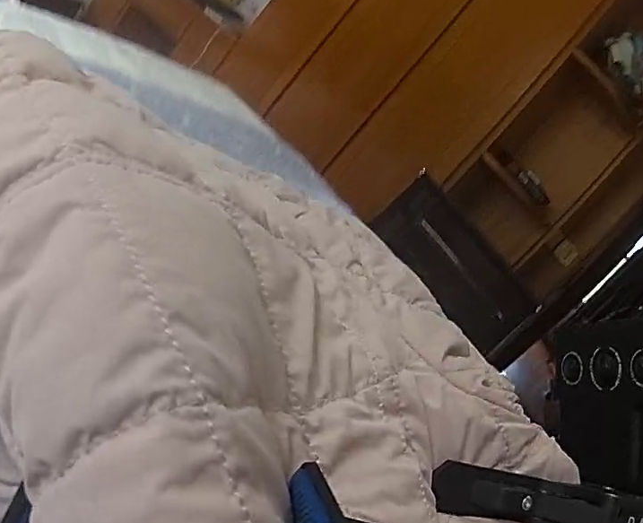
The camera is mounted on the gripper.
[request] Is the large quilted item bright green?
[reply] No, the quilted item is a pale beige.
[request] Give me the range from the camera to the spot at pixel (572,79). Use centimetres. Digits only.
[reply] 183
[request] At what distance from the camera does the beige quilted padded jacket at pixel (135,300) appear, in centimetres? Digits only.
[reply] 9
[request] Tell me which of the spot at pixel (281,45) and the spot at pixel (149,2) is more distant from the lens.
[reply] spot at pixel (149,2)
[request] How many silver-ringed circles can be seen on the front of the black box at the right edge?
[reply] Three
[request] 20 centimeters — is the spot at pixel (72,131) closer than that to the camera?
[reply] Yep.
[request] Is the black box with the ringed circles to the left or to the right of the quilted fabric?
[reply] Right
